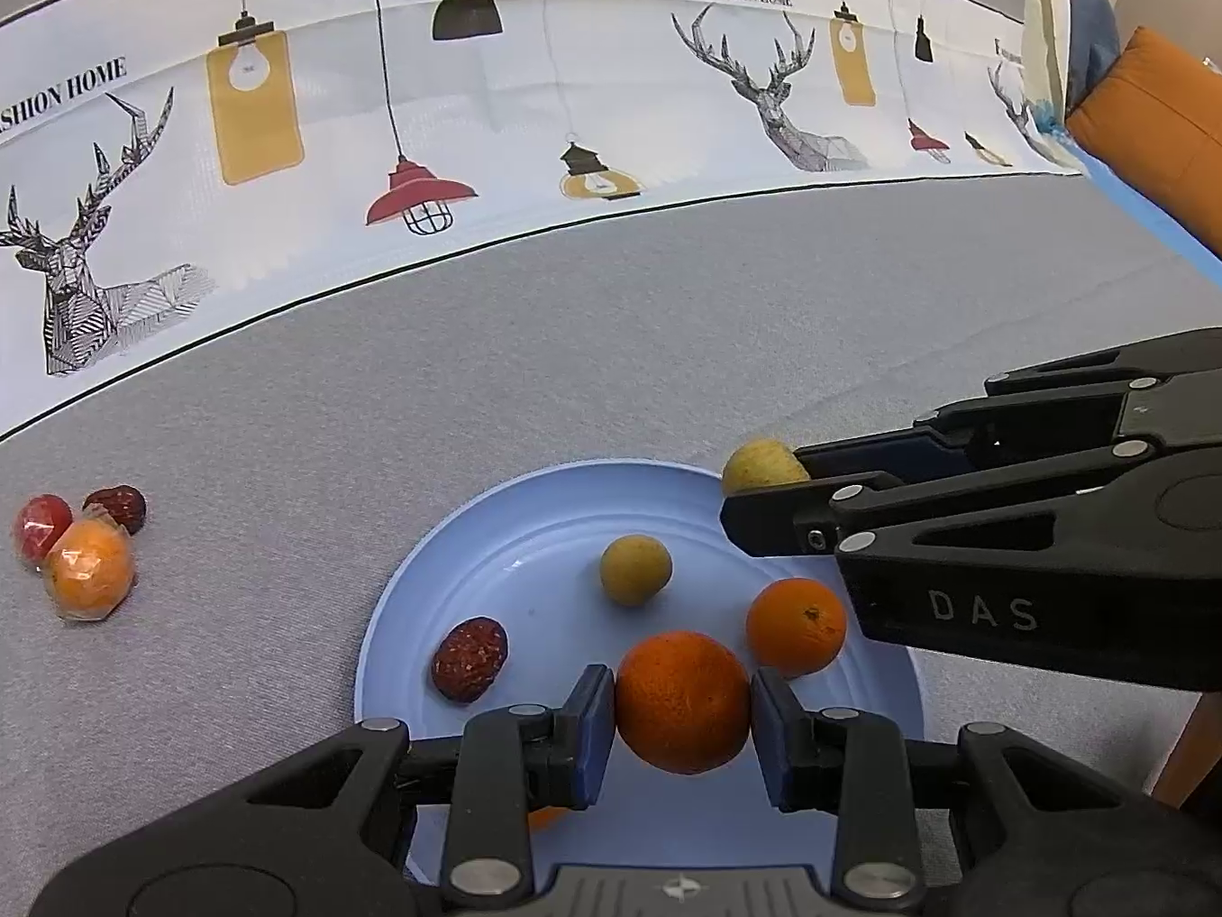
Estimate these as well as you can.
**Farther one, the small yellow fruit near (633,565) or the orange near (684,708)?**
The small yellow fruit, I'd say.

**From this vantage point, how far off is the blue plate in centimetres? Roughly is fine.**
26cm or so.

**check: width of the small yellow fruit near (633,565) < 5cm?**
Yes

